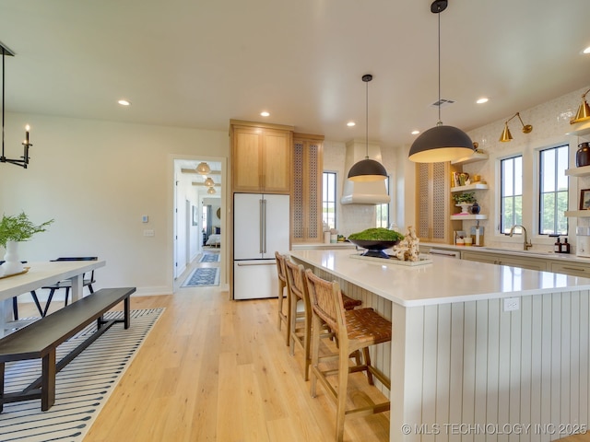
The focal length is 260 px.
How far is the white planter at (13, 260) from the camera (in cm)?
225.8
